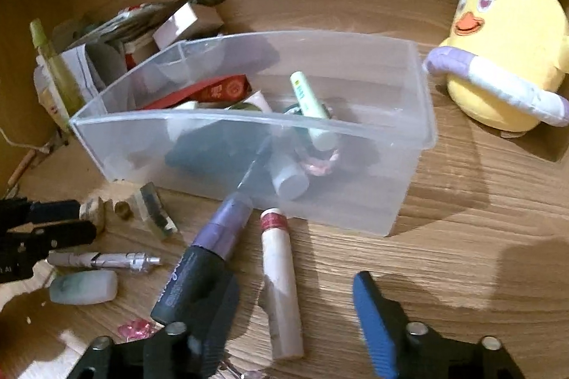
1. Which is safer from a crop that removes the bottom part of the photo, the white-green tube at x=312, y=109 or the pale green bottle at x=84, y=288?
The white-green tube.
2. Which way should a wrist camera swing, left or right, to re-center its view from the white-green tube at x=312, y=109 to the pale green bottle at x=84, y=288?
Left.
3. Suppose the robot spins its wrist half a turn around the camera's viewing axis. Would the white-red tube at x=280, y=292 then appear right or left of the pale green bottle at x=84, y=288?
Left.
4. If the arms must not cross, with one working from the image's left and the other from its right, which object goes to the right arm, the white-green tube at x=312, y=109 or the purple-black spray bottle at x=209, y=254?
The white-green tube.
